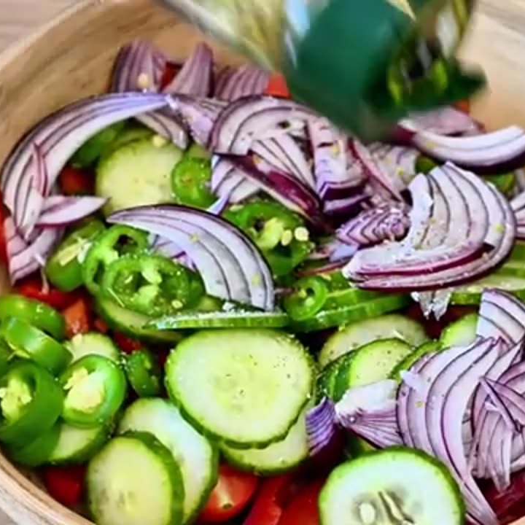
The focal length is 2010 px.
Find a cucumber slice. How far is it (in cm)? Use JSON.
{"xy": [240, 383], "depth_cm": 58.4}
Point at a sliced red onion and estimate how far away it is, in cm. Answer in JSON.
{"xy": [60, 149], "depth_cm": 63.5}
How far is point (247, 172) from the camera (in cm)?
63.4
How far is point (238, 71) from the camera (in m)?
0.67
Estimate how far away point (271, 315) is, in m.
0.60
